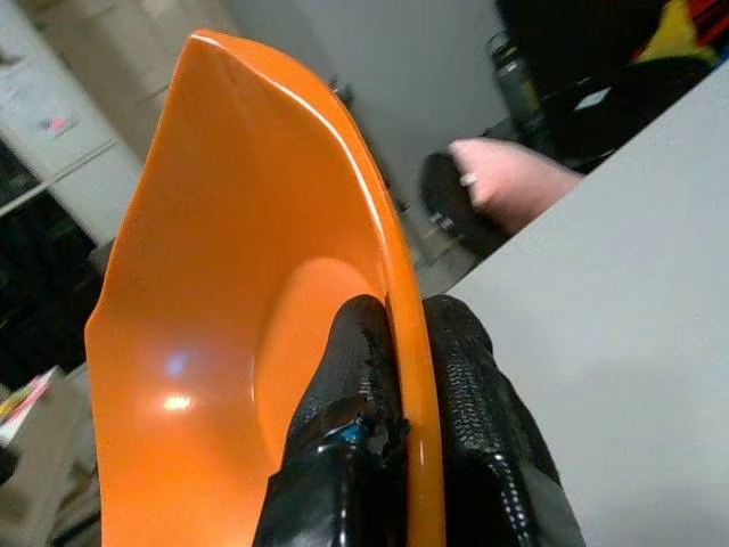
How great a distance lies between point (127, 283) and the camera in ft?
0.605

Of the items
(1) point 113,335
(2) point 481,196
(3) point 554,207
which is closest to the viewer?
(1) point 113,335

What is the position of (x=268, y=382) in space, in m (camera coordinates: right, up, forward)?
(-0.038, -0.043, 0.176)

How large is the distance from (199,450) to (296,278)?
0.292 feet

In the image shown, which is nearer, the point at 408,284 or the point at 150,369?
the point at 408,284

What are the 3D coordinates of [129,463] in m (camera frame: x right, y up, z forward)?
(-0.097, -0.079, 0.186)

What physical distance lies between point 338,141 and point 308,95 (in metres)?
0.014

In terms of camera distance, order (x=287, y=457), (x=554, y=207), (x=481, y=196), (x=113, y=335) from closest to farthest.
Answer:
(x=287, y=457)
(x=113, y=335)
(x=554, y=207)
(x=481, y=196)

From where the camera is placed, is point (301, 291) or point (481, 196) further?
point (481, 196)

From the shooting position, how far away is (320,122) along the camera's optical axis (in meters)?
0.085

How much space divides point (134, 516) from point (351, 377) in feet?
0.542

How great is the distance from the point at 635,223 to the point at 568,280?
8.2 cm

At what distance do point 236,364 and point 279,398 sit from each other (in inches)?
1.11

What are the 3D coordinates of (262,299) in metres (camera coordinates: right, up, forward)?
(-0.038, -0.011, 0.170)

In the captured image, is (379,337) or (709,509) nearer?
(379,337)

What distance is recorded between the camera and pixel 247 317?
0.586 feet

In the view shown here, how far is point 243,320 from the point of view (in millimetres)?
180

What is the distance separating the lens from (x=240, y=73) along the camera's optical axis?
0.334ft

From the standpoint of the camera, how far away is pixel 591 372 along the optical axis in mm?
298

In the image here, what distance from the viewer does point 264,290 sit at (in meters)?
0.168

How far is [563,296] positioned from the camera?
37.3cm

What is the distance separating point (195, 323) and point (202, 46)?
11.3cm

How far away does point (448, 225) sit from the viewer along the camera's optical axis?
0.788 meters
